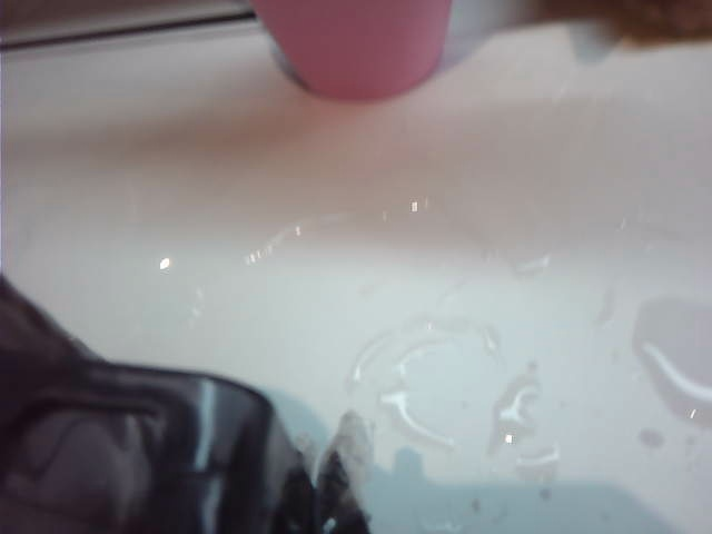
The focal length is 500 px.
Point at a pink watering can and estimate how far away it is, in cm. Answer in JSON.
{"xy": [352, 49], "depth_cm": 24.5}
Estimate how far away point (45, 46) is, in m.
0.45
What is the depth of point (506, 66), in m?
0.26
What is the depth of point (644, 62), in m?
0.23
